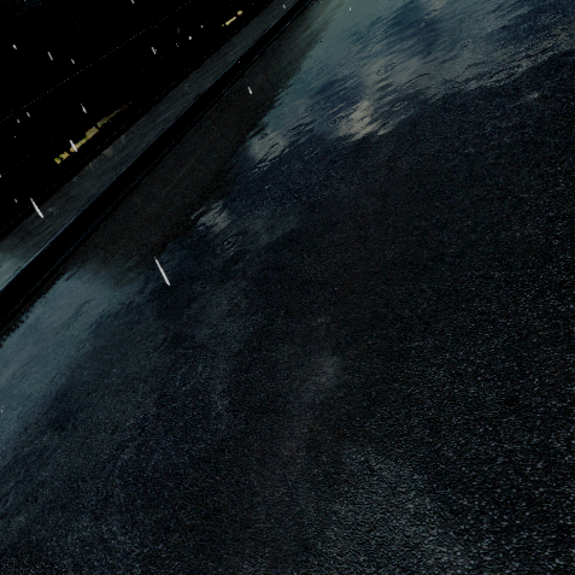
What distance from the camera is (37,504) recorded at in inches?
91.0

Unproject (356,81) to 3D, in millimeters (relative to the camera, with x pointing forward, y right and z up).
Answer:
(4713, 848, 2508)

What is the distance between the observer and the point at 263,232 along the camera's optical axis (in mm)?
3210

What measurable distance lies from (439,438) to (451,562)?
37 centimetres

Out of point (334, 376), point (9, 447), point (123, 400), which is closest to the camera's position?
point (334, 376)

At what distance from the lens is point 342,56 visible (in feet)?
19.6

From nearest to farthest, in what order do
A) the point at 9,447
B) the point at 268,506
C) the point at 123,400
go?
the point at 268,506 → the point at 123,400 → the point at 9,447

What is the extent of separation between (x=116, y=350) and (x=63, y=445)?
0.78 metres

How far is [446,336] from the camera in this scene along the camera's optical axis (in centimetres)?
159

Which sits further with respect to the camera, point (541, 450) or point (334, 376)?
point (334, 376)

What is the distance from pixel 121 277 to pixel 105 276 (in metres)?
0.45

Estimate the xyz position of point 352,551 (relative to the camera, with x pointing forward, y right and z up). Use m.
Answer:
(1.23, 0.21, -0.86)

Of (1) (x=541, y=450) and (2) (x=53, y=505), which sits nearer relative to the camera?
(1) (x=541, y=450)

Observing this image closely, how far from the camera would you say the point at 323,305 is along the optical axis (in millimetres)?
2153

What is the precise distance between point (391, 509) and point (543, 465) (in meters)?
0.49

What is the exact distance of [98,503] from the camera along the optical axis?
6.69 feet

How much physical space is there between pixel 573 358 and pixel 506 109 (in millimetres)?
1970

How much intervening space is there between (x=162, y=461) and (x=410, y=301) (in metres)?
1.49

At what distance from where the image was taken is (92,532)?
1920mm

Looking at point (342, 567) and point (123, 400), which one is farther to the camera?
point (123, 400)

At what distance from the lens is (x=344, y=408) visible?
1.62 meters

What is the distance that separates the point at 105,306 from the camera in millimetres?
3959

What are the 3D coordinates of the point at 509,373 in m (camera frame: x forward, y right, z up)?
(1.34, 0.80, -0.31)
